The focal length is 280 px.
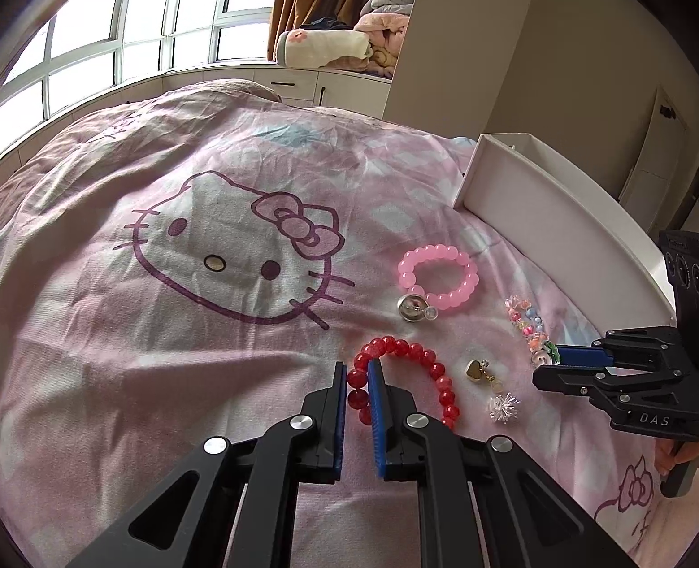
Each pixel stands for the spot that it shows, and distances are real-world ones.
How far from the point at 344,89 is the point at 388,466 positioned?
4.685 ft

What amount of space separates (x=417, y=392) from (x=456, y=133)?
3.378 ft

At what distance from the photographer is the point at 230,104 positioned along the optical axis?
1.122ft

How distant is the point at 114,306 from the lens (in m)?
0.112

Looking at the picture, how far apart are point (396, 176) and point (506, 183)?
0.126 meters

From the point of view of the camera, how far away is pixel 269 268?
0.170 metres

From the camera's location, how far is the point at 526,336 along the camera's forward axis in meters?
0.183

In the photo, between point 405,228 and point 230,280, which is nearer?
point 230,280

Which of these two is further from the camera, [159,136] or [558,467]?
[159,136]

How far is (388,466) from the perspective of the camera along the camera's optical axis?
0.062 m

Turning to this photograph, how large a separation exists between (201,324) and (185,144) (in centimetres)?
25.1

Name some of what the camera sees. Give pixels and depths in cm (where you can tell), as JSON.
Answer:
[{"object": "gold heart charm", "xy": [477, 373], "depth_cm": 15.7}, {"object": "silver spiky charm", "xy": [504, 406], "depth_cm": 14.3}, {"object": "bedcover", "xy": [170, 328], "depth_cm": 12.1}, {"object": "silver ring", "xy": [412, 305]}, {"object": "red bead bracelet", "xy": [421, 355]}, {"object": "pink bead bracelet", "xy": [439, 279]}]

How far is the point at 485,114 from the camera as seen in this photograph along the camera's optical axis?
0.784 metres

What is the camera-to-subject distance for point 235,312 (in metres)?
0.143

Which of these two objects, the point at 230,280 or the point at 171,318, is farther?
the point at 230,280

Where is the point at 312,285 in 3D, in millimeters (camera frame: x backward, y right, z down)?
(-172, -23, 1)

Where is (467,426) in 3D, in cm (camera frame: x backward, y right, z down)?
(-13.2, 6.8, 8.0)

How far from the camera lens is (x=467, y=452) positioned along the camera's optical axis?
0.220 ft
